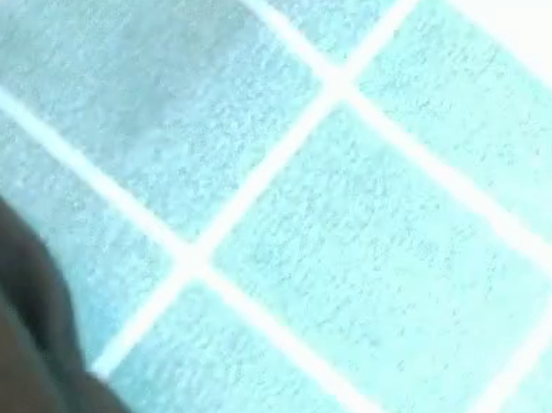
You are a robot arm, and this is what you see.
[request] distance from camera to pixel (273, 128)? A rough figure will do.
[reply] 21 centimetres from the camera.
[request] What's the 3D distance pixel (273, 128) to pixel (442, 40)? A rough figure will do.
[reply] Best guess: 3 centimetres.
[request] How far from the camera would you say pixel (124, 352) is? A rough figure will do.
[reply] Estimated at 18 centimetres.
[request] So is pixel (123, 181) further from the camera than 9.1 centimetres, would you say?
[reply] Yes
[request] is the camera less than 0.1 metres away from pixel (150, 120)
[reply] No
